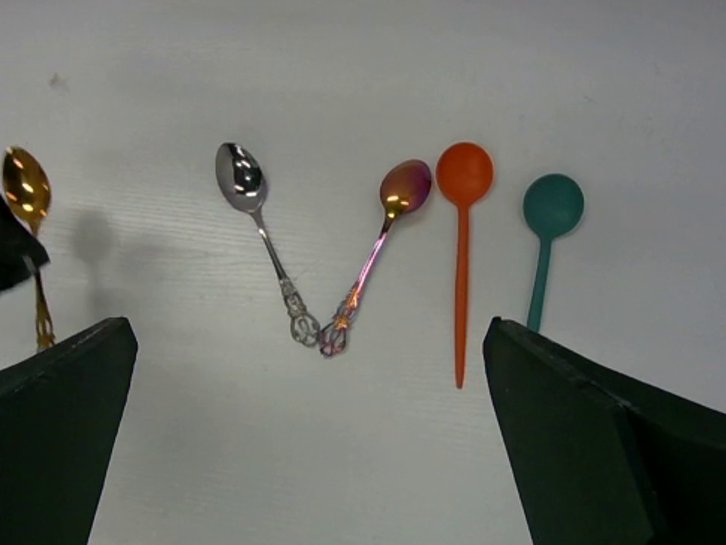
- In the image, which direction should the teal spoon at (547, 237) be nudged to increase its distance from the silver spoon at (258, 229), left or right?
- Right
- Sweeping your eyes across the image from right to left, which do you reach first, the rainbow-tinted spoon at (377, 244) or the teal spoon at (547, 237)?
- The teal spoon
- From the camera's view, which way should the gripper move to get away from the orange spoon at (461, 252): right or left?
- Left
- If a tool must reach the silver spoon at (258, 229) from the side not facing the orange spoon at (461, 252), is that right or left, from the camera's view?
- Left
